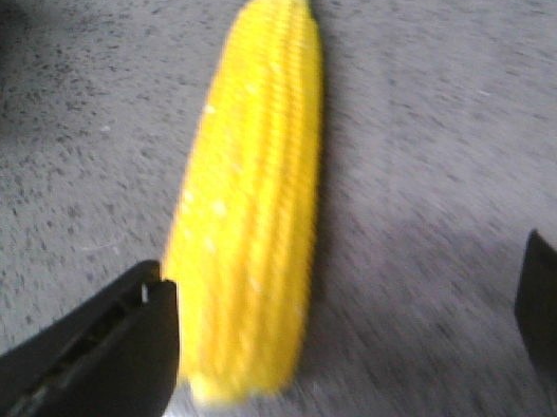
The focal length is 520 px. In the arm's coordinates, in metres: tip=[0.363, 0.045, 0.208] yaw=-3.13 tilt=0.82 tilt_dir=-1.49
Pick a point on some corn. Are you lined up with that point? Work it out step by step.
Corn: pixel (239, 248)
Where the gripper would land if it went straight down: (367, 343)
Error right in the picture ≈ -0.039 m
Error up in the picture ≈ 0.024 m
Picture right, in the arm's axes = (cos(yaw), sin(yaw)) = (cos(-3.13), sin(-3.13)) = (-1.000, -0.012)
Picture up, in the arm's axes = (-sin(yaw), cos(yaw)) = (0.012, -1.000)
Move = error right × picture right + error up × picture up = -0.039 × (-1.000, -0.012) + 0.024 × (0.012, -1.000) = (0.039, -0.024) m
Goal = tip + move = (0.363, 0.045) + (0.039, -0.024) = (0.402, 0.021) m
Distance to move = √(0.039² + (-0.024)²) = 0.046 m
Lined up (within 0.02 m)? 0.046 ≥ 0.02, so no
